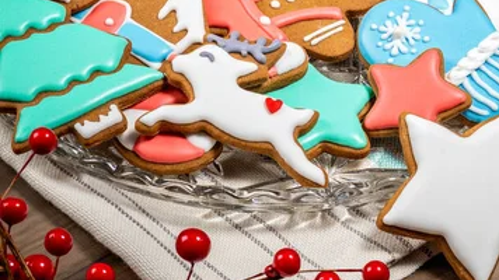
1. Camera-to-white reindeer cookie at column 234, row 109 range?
851mm
